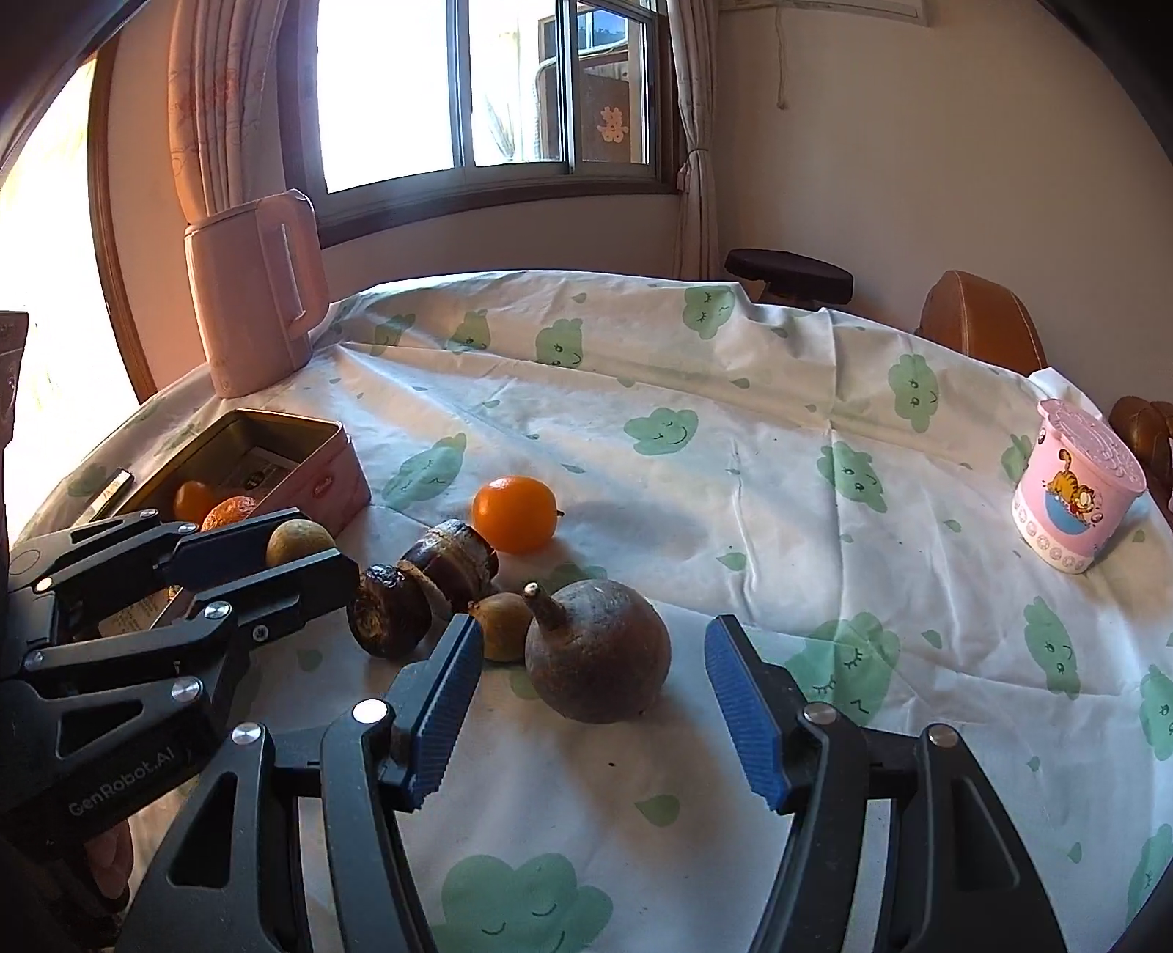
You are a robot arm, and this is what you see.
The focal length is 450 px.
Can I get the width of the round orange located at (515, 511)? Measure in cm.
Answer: Something like 3.9 centimeters.
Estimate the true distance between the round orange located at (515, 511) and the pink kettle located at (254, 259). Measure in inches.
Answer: Somewhere around 16.7 inches.
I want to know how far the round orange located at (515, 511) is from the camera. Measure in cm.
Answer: The round orange located at (515, 511) sits about 19.3 centimeters away.
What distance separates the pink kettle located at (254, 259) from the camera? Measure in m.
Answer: Somewhere near 0.315 meters.
